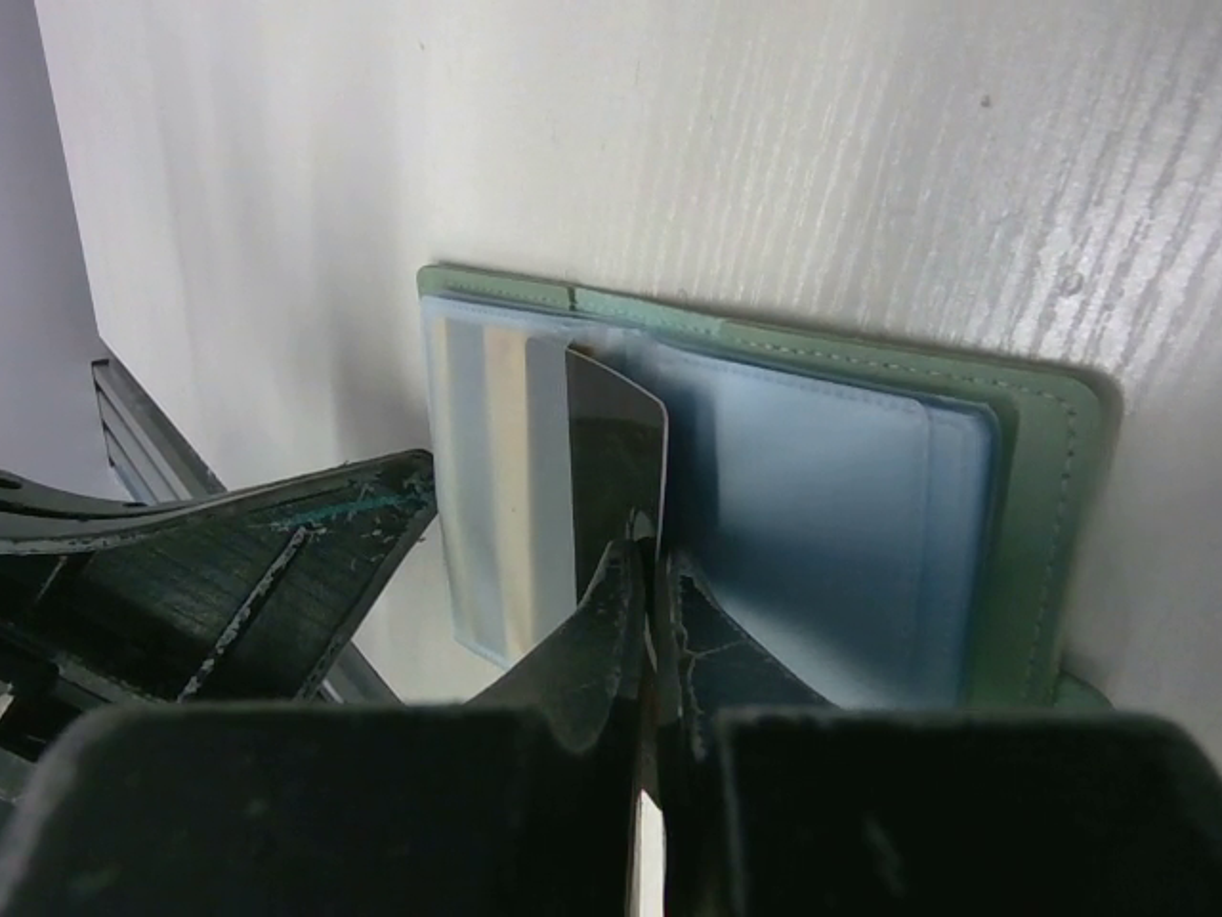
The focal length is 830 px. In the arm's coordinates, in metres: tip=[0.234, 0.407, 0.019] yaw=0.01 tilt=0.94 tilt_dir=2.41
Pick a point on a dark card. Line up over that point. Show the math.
Dark card: pixel (619, 446)
Where the gripper would land: (701, 534)
Offset right in the image ≈ -0.013 m
Offset up in the image ≈ 0.016 m
Image right, in the arm's axes = (cos(yaw), sin(yaw)) = (cos(0.01), sin(0.01)) = (1.000, 0.010)
Image up, in the arm's axes = (-sin(yaw), cos(yaw)) = (-0.010, 1.000)
Move = offset right × image right + offset up × image up = -0.013 × (1.000, 0.010) + 0.016 × (-0.010, 1.000) = (-0.013, 0.016) m
New position = tip + move = (0.234, 0.407) + (-0.013, 0.016) = (0.221, 0.423) m
Distance to move = √((-0.013)² + 0.016²) = 0.021 m
Lined up before the move (within 0.02 m)? 0.021 ≥ 0.02, so no
